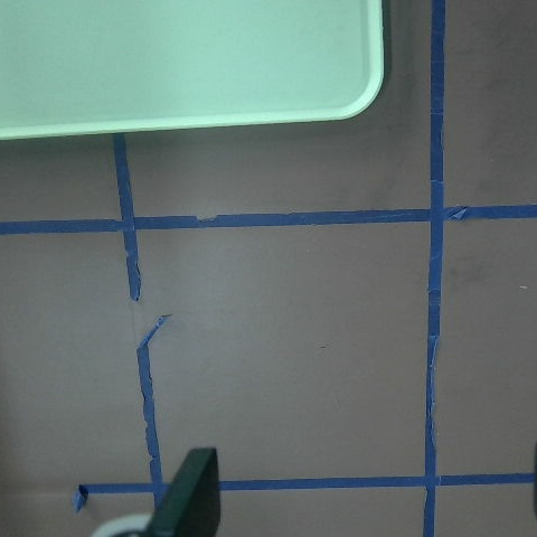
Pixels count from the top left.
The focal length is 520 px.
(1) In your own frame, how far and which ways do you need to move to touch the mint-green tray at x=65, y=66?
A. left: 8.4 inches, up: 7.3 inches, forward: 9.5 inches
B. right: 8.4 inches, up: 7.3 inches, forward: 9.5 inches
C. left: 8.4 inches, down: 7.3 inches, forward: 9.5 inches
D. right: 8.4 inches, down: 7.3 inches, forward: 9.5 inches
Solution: A.
